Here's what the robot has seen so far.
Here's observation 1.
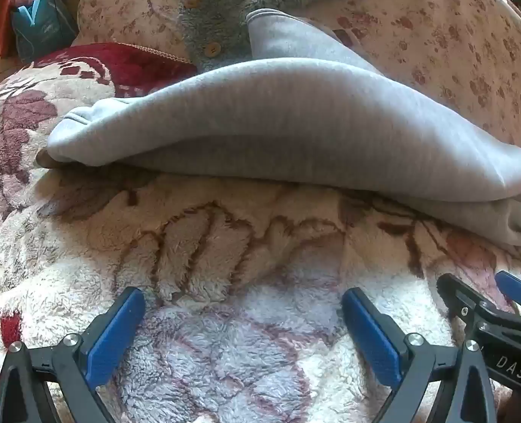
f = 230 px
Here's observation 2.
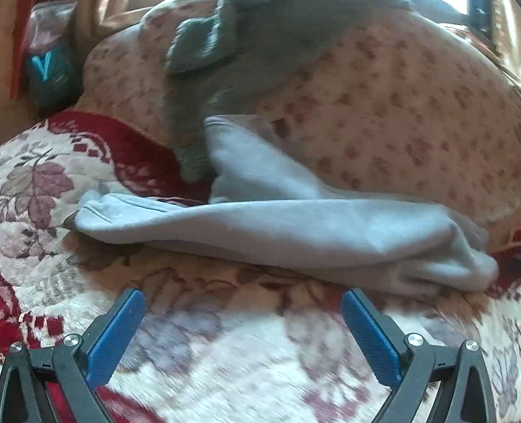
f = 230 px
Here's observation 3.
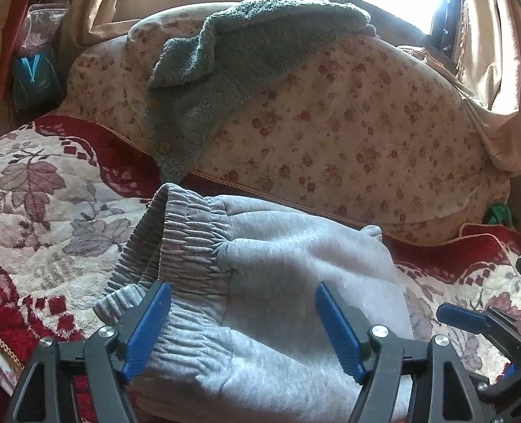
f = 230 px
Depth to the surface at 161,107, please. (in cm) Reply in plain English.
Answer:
That's 47.2 centimetres.
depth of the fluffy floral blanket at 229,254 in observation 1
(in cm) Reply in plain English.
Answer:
11.8 centimetres or so.
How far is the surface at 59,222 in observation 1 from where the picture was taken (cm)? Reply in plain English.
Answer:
It's about 12.6 centimetres away.
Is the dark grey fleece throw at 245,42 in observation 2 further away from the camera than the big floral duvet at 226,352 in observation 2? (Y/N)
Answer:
Y.
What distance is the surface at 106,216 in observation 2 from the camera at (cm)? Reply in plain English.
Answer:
I'd estimate 24.0 centimetres.
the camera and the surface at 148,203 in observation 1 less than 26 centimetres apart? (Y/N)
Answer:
Y.
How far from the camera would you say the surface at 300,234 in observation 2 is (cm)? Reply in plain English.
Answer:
Close to 23.4 centimetres.
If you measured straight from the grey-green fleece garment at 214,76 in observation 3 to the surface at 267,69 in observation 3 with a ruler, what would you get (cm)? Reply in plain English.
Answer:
12.0 centimetres or so.
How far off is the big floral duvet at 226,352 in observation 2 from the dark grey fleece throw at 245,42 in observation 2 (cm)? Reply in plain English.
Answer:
That's roughly 50.5 centimetres.
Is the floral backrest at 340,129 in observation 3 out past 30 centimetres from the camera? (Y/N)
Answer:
Y.
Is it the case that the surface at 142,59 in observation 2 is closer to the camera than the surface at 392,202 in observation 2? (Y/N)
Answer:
N.
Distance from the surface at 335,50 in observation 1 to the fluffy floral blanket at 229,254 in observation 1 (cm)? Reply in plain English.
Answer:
Estimated: 20.5 centimetres.
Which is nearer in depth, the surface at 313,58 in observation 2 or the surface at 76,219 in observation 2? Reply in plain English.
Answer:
The surface at 76,219 in observation 2 is closer to the camera.
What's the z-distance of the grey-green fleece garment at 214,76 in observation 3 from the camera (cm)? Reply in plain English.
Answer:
45.9 centimetres or so.
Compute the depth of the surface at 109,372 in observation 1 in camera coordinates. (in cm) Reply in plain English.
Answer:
It's about 5.6 centimetres away.
